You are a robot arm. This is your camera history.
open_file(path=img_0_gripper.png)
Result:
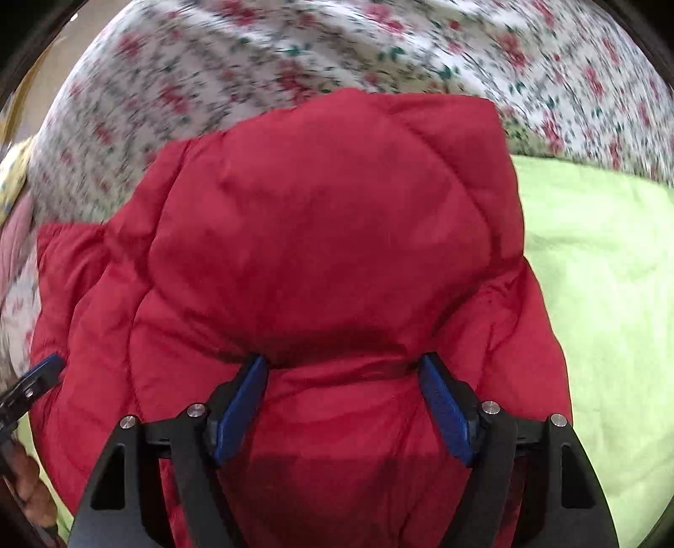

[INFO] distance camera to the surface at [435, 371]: 9 centimetres
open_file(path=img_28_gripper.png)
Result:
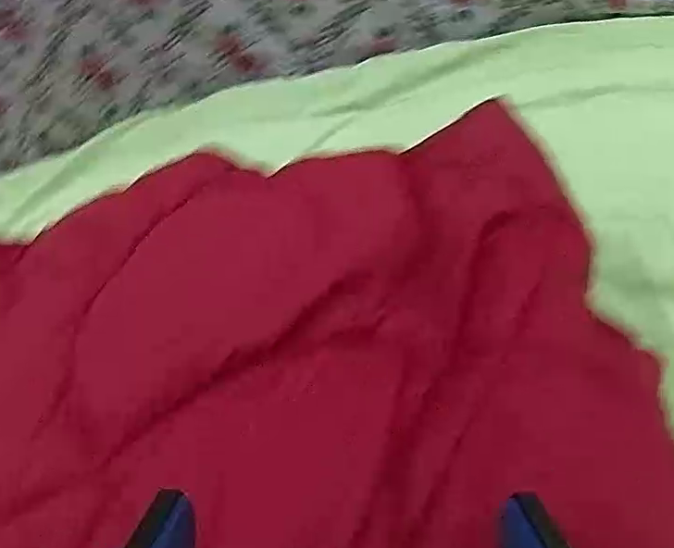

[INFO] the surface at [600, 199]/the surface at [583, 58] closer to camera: The surface at [600, 199]
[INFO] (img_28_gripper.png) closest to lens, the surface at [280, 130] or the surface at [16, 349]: The surface at [16, 349]
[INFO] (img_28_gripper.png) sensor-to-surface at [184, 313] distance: 21 centimetres
